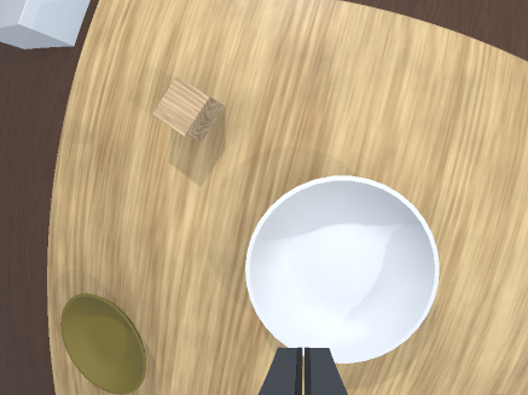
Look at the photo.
gripper line to the block near (187, 110), vertical (wrist cam):
0.110 m up
the bowl near (342, 268) lateral offset from jaws:
0.028 m right
hand lateral shift for the block near (187, 110):
0.077 m left
closer to TCP (the spot at pixel (482, 284)/the bowl near (103, 343)):
the spot at pixel (482, 284)
fingers to the block near (187, 110) forward along the tool axis:
0.113 m
